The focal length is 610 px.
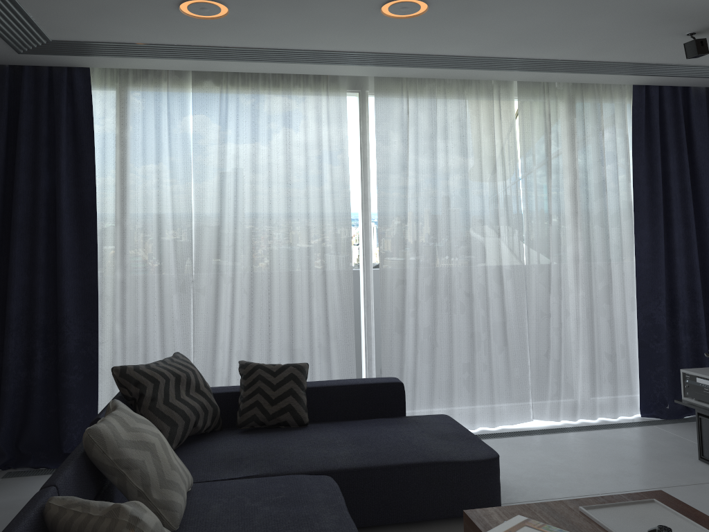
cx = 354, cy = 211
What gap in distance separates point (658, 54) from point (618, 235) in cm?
139

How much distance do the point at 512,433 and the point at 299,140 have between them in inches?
101

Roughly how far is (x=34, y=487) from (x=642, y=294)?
4317 millimetres

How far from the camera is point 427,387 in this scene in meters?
4.34

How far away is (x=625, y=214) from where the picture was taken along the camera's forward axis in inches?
187

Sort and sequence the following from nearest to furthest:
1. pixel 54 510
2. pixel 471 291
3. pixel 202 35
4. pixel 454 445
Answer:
pixel 54 510, pixel 454 445, pixel 202 35, pixel 471 291

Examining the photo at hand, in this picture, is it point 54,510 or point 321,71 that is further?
point 321,71

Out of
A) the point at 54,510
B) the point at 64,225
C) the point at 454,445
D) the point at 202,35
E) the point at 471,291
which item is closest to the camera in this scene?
the point at 54,510

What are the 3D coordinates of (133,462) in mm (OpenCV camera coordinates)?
(-764, 869, 2119)

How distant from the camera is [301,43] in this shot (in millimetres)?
3688

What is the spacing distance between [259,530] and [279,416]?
1.23 meters

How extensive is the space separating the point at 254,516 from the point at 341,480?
0.63m

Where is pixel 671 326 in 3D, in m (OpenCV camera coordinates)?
(2.47, 0.90, 4.76)

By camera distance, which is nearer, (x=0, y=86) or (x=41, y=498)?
(x=41, y=498)

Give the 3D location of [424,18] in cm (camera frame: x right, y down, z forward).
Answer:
(38, -105, 334)

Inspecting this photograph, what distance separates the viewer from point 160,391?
3081mm

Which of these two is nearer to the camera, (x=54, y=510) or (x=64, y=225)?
(x=54, y=510)

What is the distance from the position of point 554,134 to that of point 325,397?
2.62m

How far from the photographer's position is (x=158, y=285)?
162 inches

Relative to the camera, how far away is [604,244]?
466 centimetres

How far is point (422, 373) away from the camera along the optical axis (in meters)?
4.38

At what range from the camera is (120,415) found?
2.32 metres

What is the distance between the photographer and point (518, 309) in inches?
178
